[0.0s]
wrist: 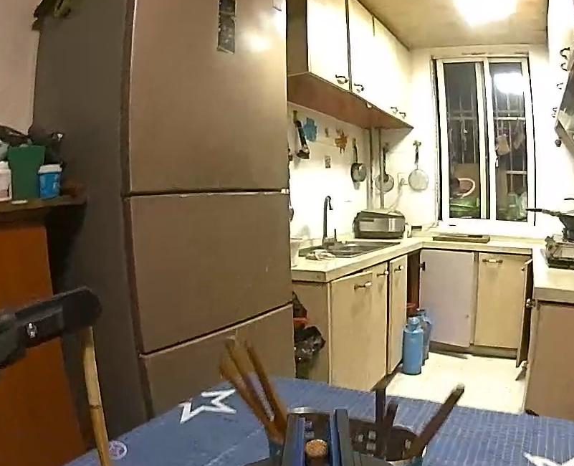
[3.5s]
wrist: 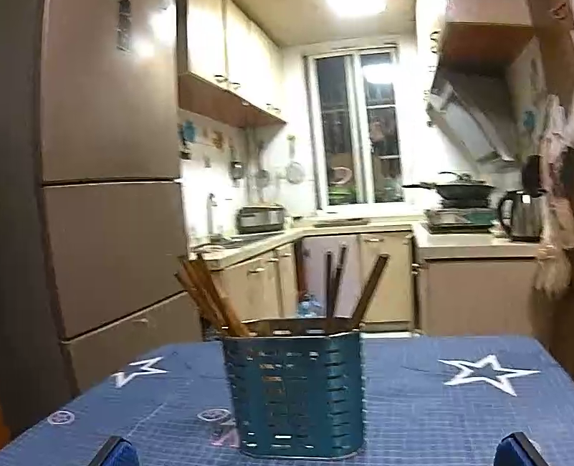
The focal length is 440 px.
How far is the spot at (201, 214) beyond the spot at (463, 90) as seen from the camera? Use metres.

0.768

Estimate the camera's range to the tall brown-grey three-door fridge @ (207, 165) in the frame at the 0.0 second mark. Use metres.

1.054

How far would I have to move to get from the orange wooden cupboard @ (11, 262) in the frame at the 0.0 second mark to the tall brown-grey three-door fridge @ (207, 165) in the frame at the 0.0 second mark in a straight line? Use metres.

0.522

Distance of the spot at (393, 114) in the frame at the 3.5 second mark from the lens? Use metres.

3.502

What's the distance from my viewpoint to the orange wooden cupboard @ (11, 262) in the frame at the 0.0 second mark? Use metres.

0.879

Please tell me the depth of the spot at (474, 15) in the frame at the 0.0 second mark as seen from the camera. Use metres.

2.489

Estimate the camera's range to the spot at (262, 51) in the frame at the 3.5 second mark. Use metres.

2.993

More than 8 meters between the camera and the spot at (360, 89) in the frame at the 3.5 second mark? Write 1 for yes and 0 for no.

0

